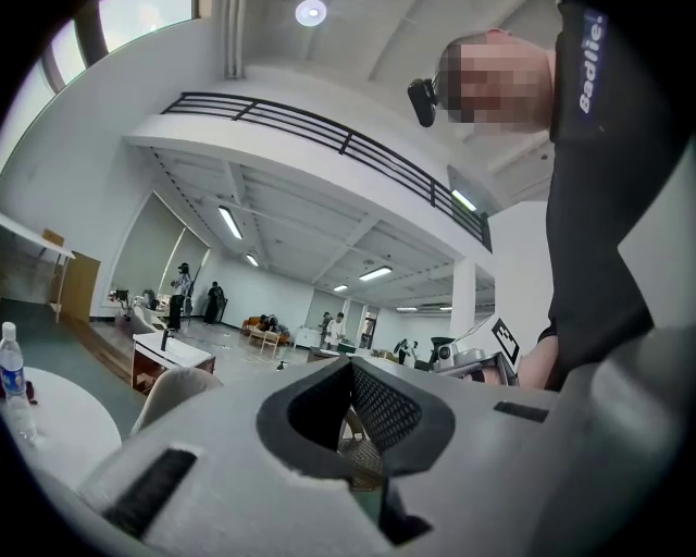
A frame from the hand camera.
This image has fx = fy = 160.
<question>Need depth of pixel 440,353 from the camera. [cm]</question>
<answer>20.4 centimeters.</answer>
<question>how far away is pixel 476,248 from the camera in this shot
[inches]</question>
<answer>88.7 inches.</answer>
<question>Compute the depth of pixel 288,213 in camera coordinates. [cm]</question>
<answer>260.8 centimeters.</answer>
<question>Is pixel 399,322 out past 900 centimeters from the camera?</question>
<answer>No.</answer>
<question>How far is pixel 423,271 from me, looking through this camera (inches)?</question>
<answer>138.0 inches.</answer>
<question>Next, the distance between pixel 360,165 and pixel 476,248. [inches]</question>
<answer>86.2 inches.</answer>
